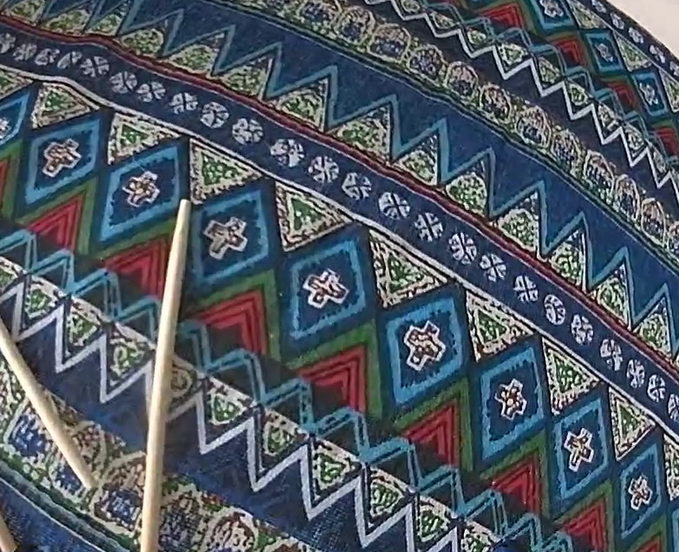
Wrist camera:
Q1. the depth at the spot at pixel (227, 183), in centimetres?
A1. Around 18.6 centimetres.

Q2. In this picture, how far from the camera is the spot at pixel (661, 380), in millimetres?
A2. Around 197 millimetres.

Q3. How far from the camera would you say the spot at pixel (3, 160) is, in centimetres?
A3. Around 17.1 centimetres.

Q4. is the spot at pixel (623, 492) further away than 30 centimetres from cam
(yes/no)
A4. No.

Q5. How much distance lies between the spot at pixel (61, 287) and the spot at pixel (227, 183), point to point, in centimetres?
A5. Around 6.8 centimetres.

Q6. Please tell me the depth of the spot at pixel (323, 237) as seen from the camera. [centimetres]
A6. Around 18.4 centimetres.

